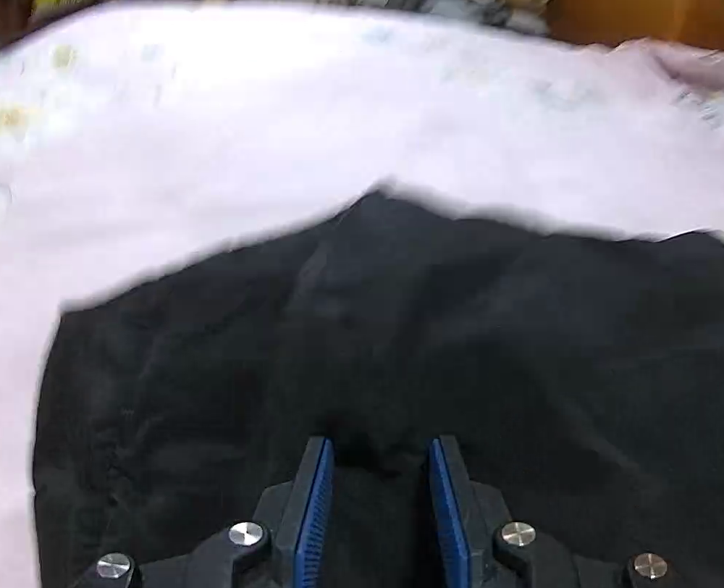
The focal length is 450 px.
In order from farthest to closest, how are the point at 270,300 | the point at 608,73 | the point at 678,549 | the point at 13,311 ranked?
the point at 608,73 > the point at 13,311 > the point at 270,300 > the point at 678,549

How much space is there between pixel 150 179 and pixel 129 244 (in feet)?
0.22

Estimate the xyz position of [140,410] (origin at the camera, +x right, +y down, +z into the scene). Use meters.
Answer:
(-0.075, 0.038, 0.132)

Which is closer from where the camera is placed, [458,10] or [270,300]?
[270,300]

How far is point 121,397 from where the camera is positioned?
136 mm

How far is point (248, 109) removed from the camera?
367mm

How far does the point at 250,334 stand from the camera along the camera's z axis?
15.1 centimetres

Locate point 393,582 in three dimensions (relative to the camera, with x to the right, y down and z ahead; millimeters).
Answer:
(8, 74, 98)

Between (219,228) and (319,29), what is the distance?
552 millimetres

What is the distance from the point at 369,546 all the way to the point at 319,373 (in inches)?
2.20

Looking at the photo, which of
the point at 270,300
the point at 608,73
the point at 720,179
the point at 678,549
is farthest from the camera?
the point at 608,73

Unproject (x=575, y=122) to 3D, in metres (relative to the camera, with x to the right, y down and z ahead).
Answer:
(0.269, -0.226, 0.494)

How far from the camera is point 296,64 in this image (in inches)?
18.83

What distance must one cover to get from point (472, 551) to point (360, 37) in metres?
0.72

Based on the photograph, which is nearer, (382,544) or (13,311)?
(382,544)

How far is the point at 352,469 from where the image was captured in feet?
0.40

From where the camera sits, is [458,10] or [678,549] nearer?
[678,549]

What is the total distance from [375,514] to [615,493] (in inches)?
3.02

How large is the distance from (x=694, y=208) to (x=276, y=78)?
48.1 centimetres

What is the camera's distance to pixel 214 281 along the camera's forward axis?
169mm

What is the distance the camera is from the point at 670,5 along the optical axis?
33.81 inches

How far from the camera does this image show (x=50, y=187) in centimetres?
25.4

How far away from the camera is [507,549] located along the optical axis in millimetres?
68
